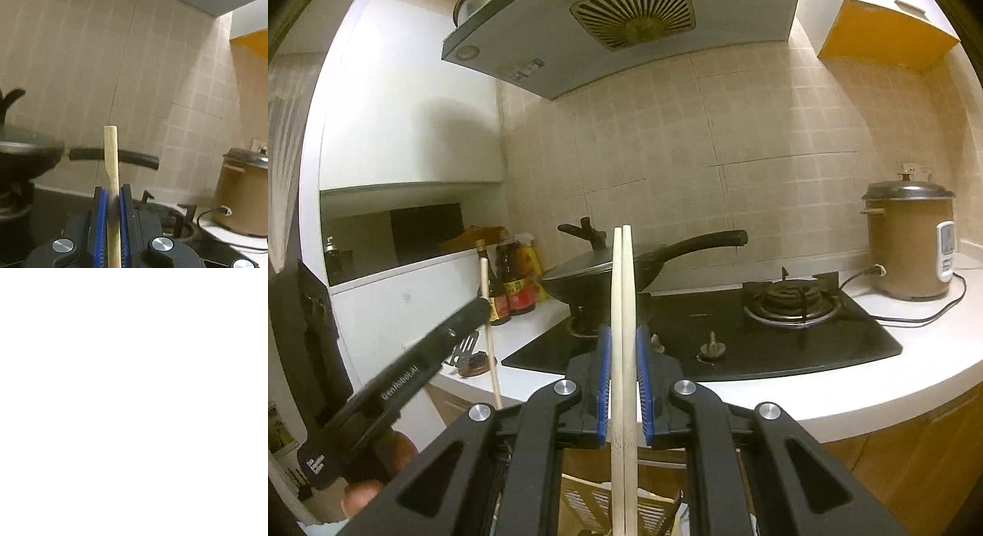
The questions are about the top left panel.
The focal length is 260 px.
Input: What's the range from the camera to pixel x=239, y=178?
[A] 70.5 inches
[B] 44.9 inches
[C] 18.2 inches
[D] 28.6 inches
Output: D
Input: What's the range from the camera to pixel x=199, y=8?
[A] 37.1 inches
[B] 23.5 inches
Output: A
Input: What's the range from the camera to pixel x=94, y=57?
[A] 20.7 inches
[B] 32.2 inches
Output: B
